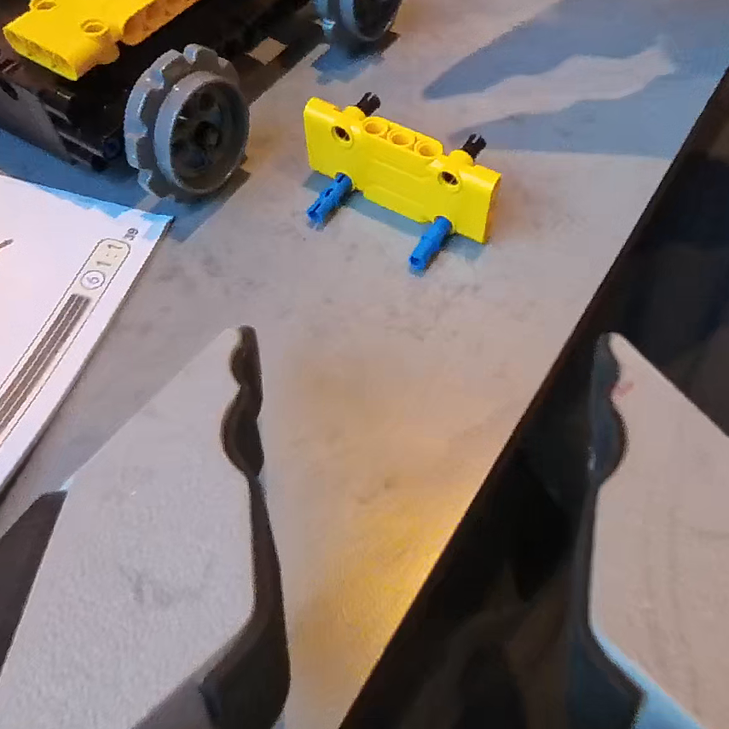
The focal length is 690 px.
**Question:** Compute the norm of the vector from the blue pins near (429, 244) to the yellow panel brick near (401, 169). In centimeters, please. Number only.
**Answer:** 2.1

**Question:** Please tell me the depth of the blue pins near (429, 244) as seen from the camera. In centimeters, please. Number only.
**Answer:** 18.4

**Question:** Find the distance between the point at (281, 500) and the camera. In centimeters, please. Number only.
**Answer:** 15.5

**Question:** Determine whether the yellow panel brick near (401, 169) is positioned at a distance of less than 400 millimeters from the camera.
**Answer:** Yes.

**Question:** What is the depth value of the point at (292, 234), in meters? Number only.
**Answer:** 0.196

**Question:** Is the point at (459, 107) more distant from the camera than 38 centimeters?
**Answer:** No.

